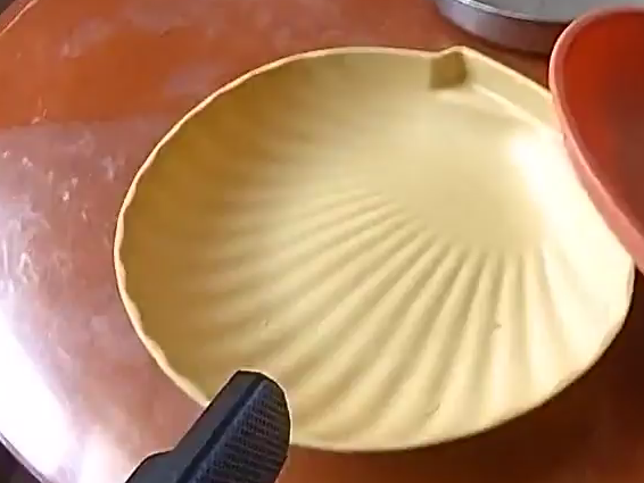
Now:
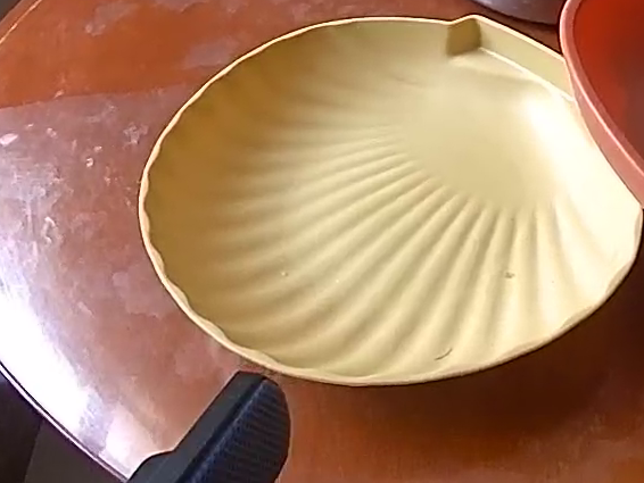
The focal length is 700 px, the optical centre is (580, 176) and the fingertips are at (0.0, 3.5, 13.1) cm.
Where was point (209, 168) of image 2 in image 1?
[186, 208]
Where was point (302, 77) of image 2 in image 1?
[282, 111]
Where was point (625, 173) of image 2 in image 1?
[615, 225]
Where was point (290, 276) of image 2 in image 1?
[271, 326]
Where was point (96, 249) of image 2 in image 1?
[74, 289]
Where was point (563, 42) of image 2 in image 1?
[552, 81]
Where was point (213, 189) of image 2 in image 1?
[190, 230]
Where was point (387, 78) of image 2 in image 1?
[370, 113]
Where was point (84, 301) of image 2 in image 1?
[63, 345]
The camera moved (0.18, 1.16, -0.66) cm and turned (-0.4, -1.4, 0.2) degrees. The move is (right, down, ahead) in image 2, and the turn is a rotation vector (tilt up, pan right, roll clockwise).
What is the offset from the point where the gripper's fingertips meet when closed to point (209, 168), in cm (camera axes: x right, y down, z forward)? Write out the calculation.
Match in image 1: (186, 208)
Lens distortion: too large to triangulate
Estimated depth ≈ 20.0 cm
Right of the camera ≈ -11.8 cm
Down from the camera ≈ -0.2 cm
From the fingertips = (right, down, depth) − fingertips = (-11.8, -0.2, 20.0) − (0.0, 3.5, 13.1) = (-11.8, -3.7, 6.9) cm
If I closed now, would that point be between the fingertips? no
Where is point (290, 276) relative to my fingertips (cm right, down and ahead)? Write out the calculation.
Match in image 1: (271, 326)
Lens distortion: too large to triangulate
Estimated depth ≈ 18.5 cm
Right of the camera ≈ -8.2 cm
Down from the camera ≈ 2.9 cm
From the fingertips = (right, down, depth) − fingertips = (-8.2, 2.9, 18.5) − (0.0, 3.5, 13.1) = (-8.2, -0.6, 5.4) cm
If I closed now, would that point be between the fingertips? no
